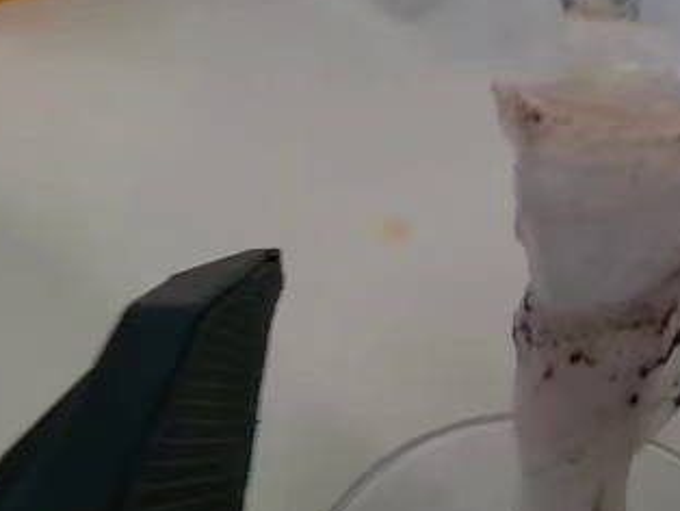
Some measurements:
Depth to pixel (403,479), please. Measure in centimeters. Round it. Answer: 13
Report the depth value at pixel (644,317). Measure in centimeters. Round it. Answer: 8
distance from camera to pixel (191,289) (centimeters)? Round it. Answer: 9
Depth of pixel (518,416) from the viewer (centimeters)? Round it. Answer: 10
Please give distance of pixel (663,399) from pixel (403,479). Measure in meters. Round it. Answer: 0.05
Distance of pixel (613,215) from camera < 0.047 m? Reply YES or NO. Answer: NO
